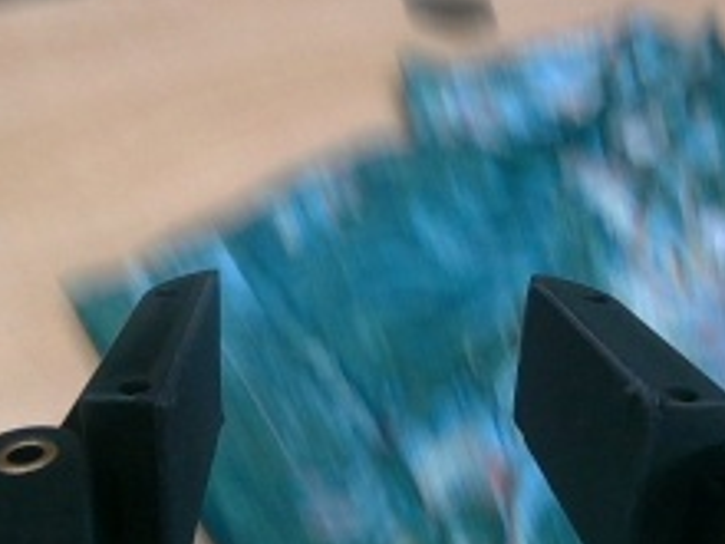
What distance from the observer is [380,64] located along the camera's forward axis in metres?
0.321

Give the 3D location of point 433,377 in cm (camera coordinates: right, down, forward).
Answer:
(2.1, 3.2, 22.2)

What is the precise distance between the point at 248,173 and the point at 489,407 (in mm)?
122

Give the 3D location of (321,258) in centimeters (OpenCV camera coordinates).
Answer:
(-1.4, -0.4, 24.4)

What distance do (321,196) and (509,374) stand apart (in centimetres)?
9.2

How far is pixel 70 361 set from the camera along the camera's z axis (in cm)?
20.6

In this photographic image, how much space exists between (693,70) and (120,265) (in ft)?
0.924

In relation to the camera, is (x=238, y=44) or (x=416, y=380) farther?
(x=238, y=44)

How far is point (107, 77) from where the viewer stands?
11.37 inches

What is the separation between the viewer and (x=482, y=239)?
26.2 cm

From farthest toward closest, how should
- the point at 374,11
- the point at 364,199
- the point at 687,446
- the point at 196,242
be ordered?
the point at 374,11 → the point at 364,199 → the point at 196,242 → the point at 687,446

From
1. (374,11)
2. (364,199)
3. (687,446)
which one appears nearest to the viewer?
(687,446)

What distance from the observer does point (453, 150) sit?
29.0cm

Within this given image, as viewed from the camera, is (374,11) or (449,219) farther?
(374,11)

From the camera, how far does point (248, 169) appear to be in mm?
267

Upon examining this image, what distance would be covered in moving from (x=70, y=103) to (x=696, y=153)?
25.9cm

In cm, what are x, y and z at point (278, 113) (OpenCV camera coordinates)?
(-3.5, -6.5, 29.0)

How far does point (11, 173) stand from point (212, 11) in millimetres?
131

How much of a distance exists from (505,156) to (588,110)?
5.5cm

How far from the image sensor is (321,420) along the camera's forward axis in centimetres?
20.7

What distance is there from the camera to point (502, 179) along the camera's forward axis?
0.927ft

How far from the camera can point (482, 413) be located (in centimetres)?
21.7
